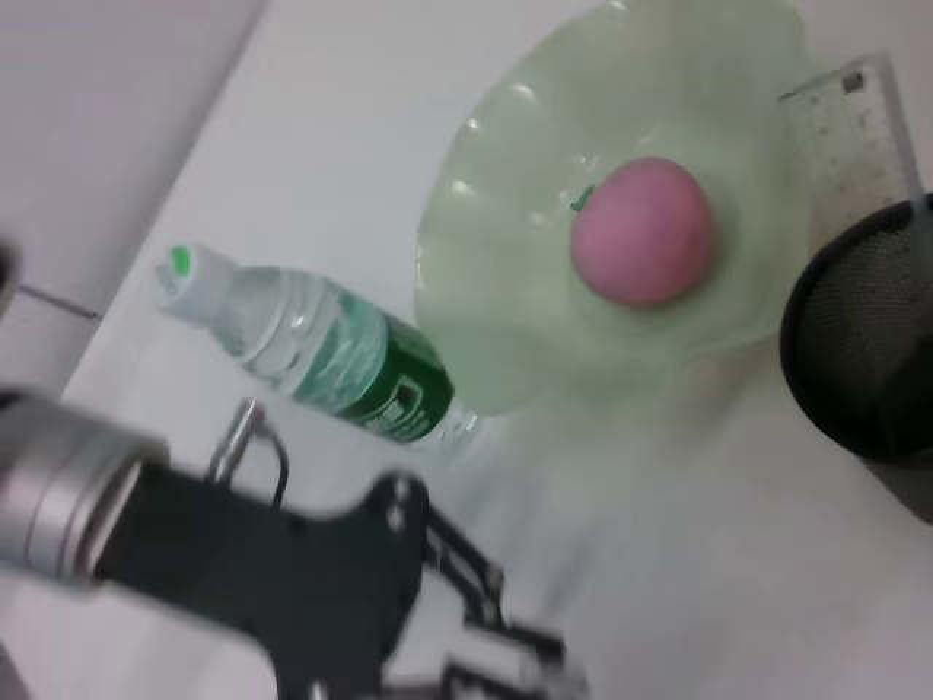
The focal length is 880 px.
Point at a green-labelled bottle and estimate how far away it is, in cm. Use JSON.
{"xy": [337, 358], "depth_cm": 39.2}
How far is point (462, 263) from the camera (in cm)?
45.9
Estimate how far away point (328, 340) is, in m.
0.388
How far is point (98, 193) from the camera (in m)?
0.749
